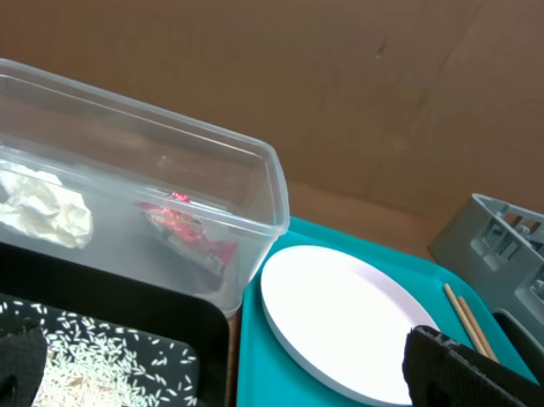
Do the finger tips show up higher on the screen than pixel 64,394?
yes
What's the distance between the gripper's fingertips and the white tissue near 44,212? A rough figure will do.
22 centimeters
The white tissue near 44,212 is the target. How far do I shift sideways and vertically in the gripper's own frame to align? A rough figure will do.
left by 13 centimeters, down by 5 centimeters
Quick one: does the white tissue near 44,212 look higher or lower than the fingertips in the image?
higher
